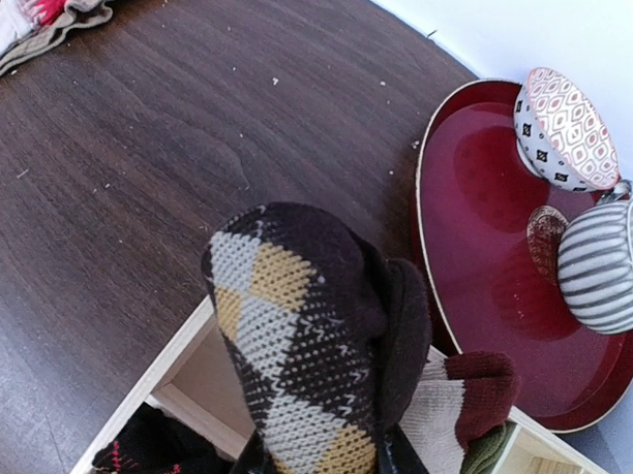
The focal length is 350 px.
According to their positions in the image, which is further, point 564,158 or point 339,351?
point 564,158

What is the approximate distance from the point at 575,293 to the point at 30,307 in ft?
1.181

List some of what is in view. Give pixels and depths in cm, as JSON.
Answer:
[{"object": "patterned bowl", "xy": [562, 130], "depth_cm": 24.1}, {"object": "wooden grid tray", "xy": [166, 376], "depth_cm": 13.5}, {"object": "red plate", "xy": [484, 228], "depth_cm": 23.6}, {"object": "striped cup", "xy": [608, 264], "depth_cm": 17.9}]

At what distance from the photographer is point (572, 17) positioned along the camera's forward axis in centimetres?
20.4

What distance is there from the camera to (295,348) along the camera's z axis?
0.234 feet

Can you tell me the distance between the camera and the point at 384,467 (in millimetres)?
63

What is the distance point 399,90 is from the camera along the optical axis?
0.853 ft

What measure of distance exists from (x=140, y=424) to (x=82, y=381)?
78 mm

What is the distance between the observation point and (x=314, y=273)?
77 millimetres

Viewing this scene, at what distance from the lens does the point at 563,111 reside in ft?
0.802

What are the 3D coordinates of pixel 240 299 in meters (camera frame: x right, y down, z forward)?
(-0.017, 0.014, 0.078)

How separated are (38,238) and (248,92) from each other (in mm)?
170

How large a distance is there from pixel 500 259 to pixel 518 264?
0.065 feet

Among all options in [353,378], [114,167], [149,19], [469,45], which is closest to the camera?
[353,378]

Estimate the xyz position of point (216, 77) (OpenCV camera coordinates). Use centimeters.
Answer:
(-7.2, -11.3, 22.6)

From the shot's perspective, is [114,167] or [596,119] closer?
[114,167]

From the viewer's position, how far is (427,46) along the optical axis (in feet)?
0.945

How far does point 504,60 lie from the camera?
0.923ft
